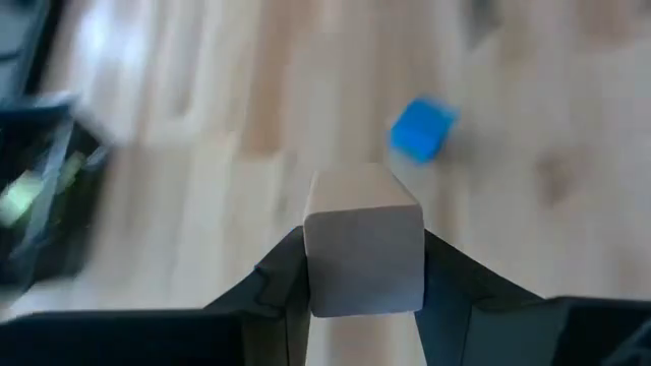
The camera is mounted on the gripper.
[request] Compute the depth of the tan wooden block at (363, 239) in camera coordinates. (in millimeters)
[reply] 82 mm.
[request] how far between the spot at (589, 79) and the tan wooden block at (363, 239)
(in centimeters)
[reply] 24.5 cm.
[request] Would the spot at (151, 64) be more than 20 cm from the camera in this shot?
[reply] Yes.
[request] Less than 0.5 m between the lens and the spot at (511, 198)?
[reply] Yes.
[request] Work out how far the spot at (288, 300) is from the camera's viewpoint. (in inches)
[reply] 2.6 in.
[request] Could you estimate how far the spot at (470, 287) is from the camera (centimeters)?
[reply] 6.5 cm.
